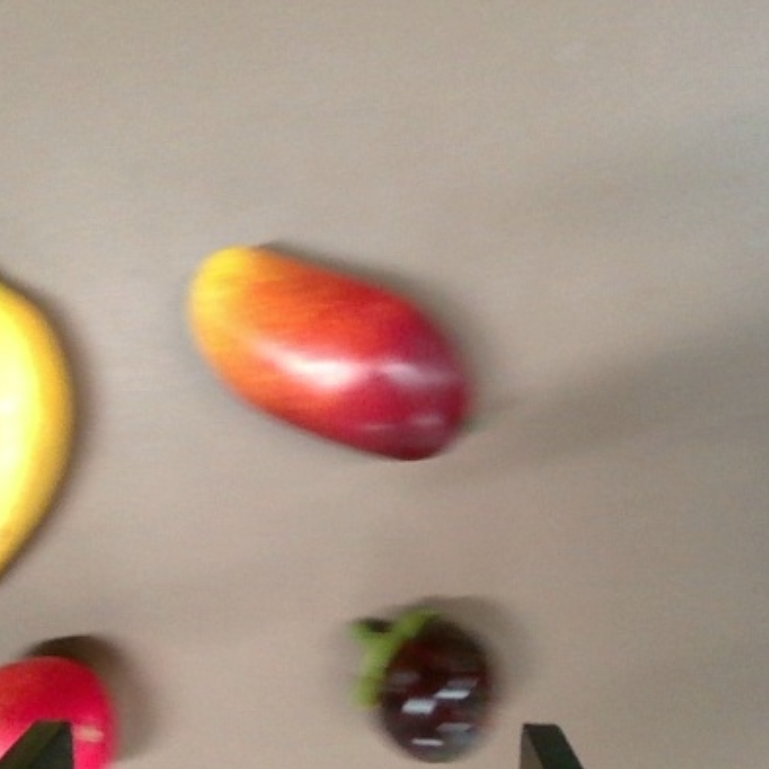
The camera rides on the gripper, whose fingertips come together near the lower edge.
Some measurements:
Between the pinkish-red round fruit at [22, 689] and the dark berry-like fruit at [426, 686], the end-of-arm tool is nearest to the dark berry-like fruit.
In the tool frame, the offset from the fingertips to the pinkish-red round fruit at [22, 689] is 13.9 cm left, 5.2 cm down and 17.9 cm forward.
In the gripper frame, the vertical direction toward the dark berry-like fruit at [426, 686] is down.
